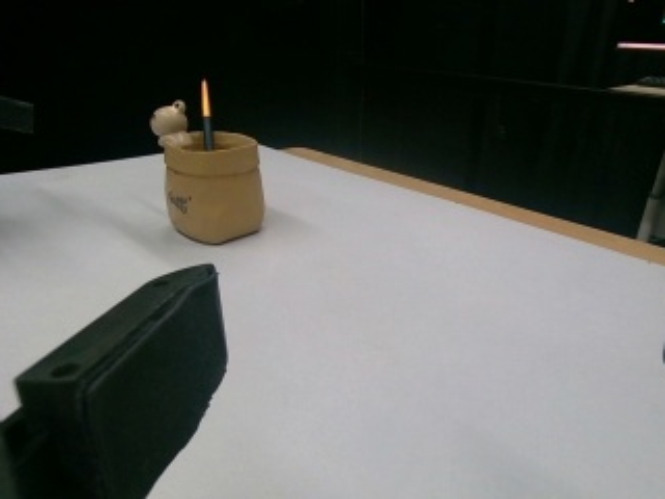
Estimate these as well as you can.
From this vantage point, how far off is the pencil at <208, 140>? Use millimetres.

381

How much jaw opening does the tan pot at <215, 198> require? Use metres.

0.073

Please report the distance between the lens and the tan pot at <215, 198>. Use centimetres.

35.6

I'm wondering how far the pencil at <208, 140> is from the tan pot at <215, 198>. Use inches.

2.3

